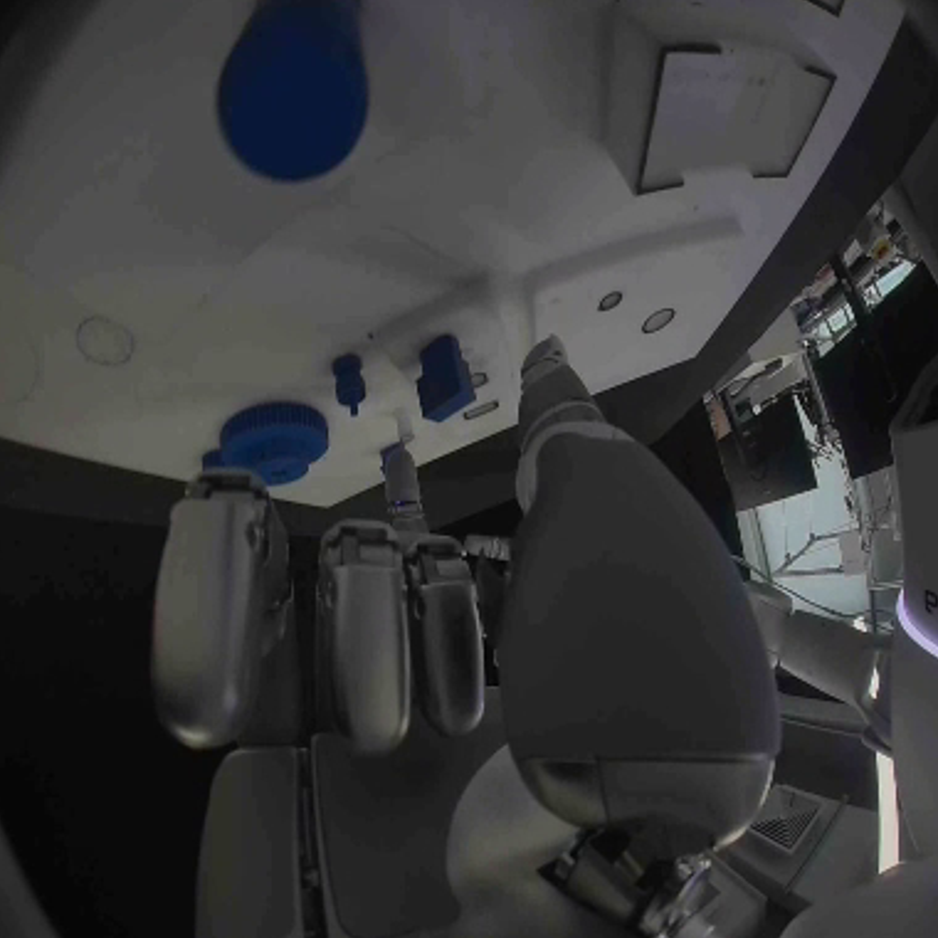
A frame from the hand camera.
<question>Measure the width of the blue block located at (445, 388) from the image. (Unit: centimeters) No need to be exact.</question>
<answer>about 2 cm</answer>
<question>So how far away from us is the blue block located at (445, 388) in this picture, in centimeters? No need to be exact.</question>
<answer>about 13 cm</answer>
